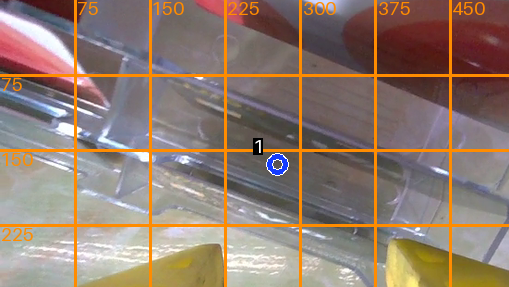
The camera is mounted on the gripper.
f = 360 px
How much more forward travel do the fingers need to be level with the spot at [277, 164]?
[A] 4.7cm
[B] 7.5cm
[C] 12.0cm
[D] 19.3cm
[A] 4.7cm
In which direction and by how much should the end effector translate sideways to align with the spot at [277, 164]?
Left 1.0cm
